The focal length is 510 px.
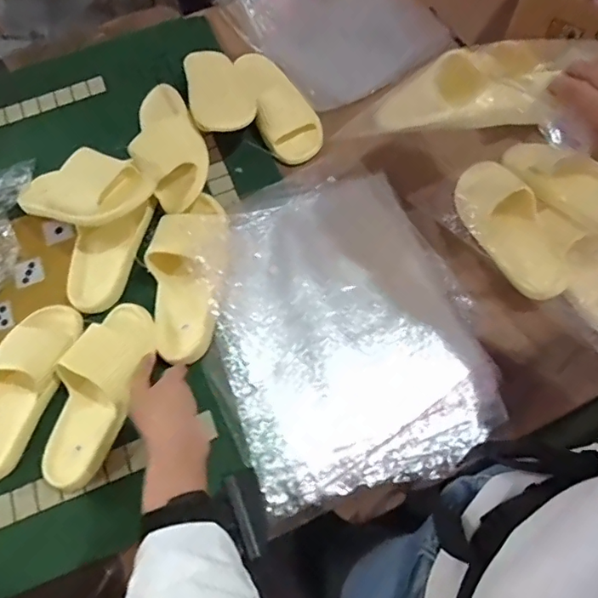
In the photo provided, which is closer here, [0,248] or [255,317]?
[255,317]

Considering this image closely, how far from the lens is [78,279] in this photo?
764 mm

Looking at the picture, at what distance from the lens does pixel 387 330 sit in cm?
71.9

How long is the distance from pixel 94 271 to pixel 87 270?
13 mm

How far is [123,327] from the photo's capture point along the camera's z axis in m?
0.711

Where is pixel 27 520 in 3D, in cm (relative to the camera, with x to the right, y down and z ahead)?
(-34.3, 28.0, 66.7)

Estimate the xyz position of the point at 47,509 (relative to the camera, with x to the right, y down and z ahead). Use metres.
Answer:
(-0.320, 0.267, 0.669)

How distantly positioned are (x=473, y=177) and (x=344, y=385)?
1.181 ft

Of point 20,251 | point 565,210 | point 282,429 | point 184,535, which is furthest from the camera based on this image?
point 20,251

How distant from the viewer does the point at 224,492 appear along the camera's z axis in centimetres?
42.5

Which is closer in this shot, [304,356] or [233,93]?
[304,356]

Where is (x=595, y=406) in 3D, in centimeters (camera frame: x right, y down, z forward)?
(41.1, 14.8, 69.4)

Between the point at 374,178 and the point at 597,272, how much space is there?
1.161 ft

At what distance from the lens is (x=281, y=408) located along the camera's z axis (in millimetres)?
666

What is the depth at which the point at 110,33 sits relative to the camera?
0.903m

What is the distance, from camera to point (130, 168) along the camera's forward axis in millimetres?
737

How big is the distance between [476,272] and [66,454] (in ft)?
2.035

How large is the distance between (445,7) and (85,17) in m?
1.446

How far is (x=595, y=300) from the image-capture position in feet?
2.301

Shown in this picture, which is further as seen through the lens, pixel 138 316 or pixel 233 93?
pixel 233 93

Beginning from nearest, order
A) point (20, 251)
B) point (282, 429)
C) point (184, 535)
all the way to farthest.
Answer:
1. point (184, 535)
2. point (282, 429)
3. point (20, 251)

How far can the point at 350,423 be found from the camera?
668 mm

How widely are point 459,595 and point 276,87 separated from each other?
2.434 feet
